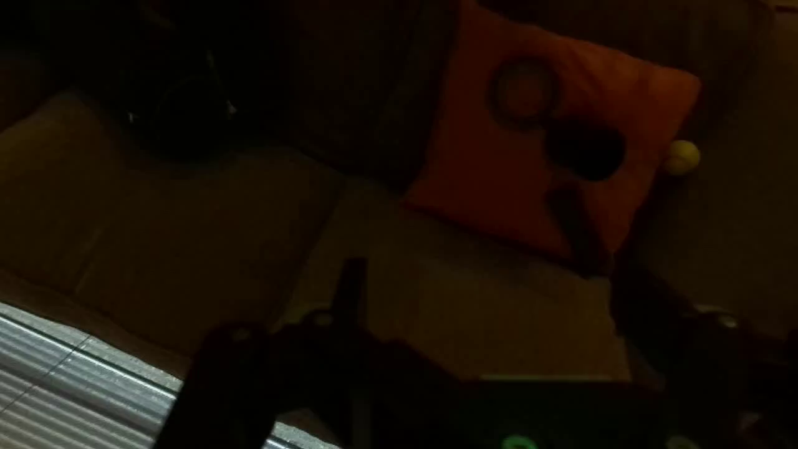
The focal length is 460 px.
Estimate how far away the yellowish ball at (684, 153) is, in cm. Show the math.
Physical size ≈ 6.0 cm
Edges: (676, 175), (689, 141)
Apparent size = √((689 - 676)² + (175 - 141)²) = 36 px
Distance = focal length × physical size / apparent size = 460 × 6.0 / 36 = 76.7 cm
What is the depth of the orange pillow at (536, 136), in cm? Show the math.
Physical size ≈ 38.4 cm
Edges: (439, 104), (654, 176)
Apparent size = √((654 - 439)² + (176 - 104)²) = 227 px
Distance = focal length × physical size / apparent size = 460 × 38.4 / 227 = 77.8 cm
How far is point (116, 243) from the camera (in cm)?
76.8
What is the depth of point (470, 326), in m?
0.759
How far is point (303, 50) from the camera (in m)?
0.911
